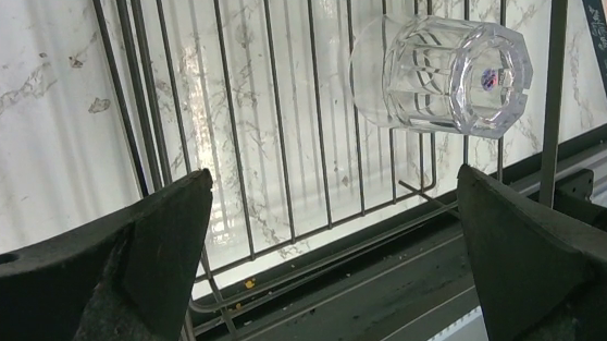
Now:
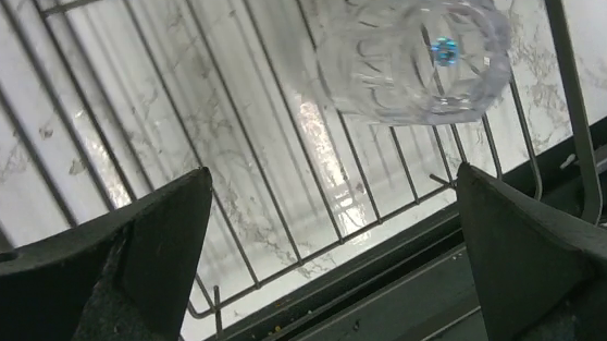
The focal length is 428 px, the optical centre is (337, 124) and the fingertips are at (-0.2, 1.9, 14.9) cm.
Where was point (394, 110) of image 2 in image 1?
[438, 116]
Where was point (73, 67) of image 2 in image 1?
[126, 0]
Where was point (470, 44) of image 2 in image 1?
[506, 78]
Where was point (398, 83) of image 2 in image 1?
[453, 95]
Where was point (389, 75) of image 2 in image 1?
[446, 87]
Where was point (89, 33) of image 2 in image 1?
out of view
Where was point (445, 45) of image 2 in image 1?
[490, 73]
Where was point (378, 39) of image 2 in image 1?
[440, 55]
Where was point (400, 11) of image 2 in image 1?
[469, 38]
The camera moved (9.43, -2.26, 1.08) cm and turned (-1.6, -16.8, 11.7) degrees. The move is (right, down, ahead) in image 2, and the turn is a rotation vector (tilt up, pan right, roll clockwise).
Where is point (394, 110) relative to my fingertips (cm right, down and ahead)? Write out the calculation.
In image 1: (438, 116)
Lens distortion: small
Without the rotation = (438, 116) rotated by (1.6, 16.8, -11.7) degrees = (578, 66)
Shift in x = 578 − 394 = 184 px
Pixels from centre = 578 − 337 = 241 px
Depth = (focal length × move right − pixels from centre × move ahead) ÷ shift = (428 × 9.43 − 241 × 1.08) ÷ 184 = (4036.04 − 260.28) ÷ 184 = 3775.76 ÷ 184 = 20.5 cm
Right of the camera = (x − centre x) × depth ÷ focal length = (394 − 337) × 20.5 ÷ 428 = 2.7 cm
Down from the camera = (y − centre y) × depth ÷ focal length = (110 − 124) × 20.5 ÷ 428 = -0.7 cm
Offset = (right, down, depth) − fingertips = (2.7, -0.7, 20.5) − (-0.2, 1.9, 14.9) = (2.9, -2.6, 5.6) cm
Between the fingers? no
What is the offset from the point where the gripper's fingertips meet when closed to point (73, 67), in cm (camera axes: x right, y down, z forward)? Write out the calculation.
In image 1: (126, 0)
Lens distortion: small
Without the rotation = (126, 0) rotated by (1.6, 16.8, -11.7) degrees = (245, 29)
Shift in x = 245 − 73 = 172 px
Pixels from centre = 245 − 337 = -92 px
Depth = (focal length × move right − pixels from centre × move ahead) ÷ shift = (428 × 9.43 − (-92) × 1.08) ÷ 172 = (4036.04 − (-99.36)) ÷ 172 = 4135.4 ÷ 172 = 24.0 cm
Right of the camera ≈ -15.0 cm
Down from the camera ≈ -3.3 cm
Offset = (right, down, depth) − fingertips = (-15.0, -3.3, 24.0) − (-0.2, 1.9, 14.9) = (-14.8, -5.2, 9.1) cm
Between the fingers? no
